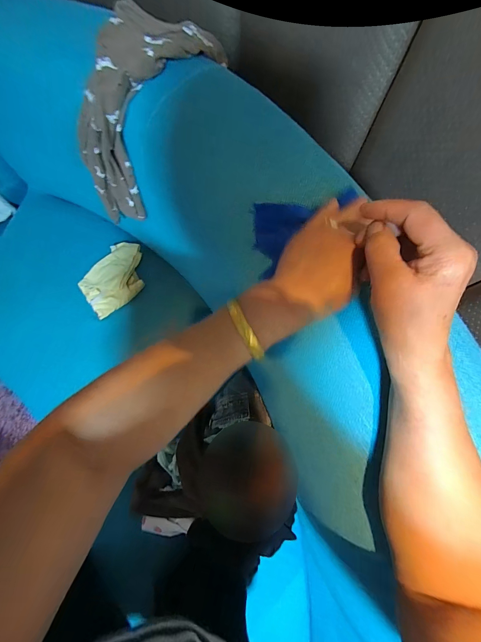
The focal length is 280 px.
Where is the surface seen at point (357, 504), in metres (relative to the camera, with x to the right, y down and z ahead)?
(0.131, 0.206, 0.315)

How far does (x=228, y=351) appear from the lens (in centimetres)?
25.1

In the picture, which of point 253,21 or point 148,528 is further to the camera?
point 148,528

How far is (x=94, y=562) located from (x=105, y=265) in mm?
691

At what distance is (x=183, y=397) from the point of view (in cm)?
24.4

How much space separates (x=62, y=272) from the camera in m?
1.117

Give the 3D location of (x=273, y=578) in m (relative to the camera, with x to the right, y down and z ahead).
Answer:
(0.078, 0.605, 0.664)

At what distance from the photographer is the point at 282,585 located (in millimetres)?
655

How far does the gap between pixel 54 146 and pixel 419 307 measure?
3.808 feet

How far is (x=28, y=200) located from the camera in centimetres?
93.9

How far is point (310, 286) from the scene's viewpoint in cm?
24.9

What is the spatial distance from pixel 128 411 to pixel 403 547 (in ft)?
0.860

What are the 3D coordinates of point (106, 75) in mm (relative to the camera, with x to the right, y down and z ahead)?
(-186, -340, 399)

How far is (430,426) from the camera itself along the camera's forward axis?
22.3cm

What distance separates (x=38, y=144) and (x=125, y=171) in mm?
641

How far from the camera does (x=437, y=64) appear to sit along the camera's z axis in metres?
0.284

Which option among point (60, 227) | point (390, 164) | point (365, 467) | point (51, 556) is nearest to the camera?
point (51, 556)

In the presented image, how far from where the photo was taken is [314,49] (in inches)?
16.27

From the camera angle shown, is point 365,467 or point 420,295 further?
point 365,467

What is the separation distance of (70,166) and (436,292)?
1176 mm

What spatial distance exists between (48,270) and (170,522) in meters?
0.957

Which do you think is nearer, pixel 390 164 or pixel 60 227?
pixel 390 164

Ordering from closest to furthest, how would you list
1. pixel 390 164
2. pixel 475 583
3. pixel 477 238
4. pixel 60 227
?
1. pixel 475 583
2. pixel 477 238
3. pixel 390 164
4. pixel 60 227
